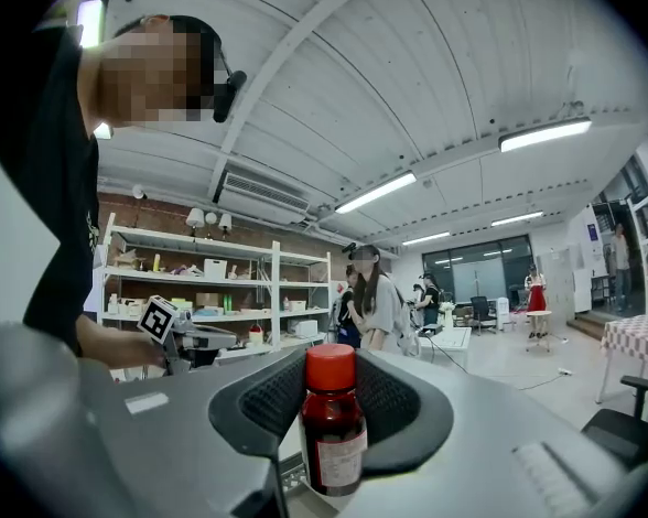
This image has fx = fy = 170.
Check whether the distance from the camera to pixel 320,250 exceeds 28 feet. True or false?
false
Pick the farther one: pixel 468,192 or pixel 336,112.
pixel 468,192
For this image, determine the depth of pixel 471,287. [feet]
12.2
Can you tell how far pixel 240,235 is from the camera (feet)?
8.6
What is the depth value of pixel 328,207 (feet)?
7.7
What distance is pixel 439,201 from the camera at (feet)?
8.7
